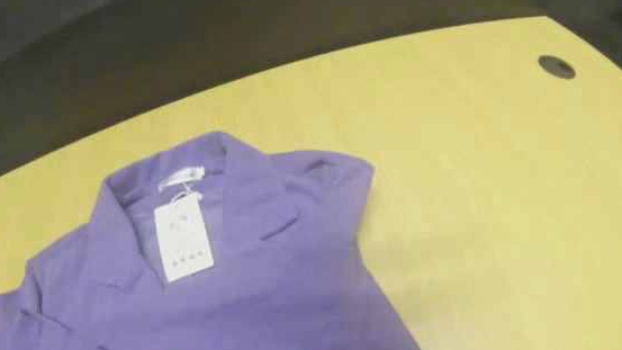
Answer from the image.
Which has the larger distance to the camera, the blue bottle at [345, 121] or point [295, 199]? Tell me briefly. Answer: This image doesn't seem to have a blue bottle in it.
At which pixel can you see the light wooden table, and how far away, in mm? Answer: [515, 241], 273 millimetres
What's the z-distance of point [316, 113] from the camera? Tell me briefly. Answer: In this image, the depth of point [316, 113] is roughly 442 millimetres.
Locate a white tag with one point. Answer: [183, 235]
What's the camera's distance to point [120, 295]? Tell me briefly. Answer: Point [120, 295] appears at a camera distance of 299 millimetres.
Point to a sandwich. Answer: I can't find the sandwich in this picture.
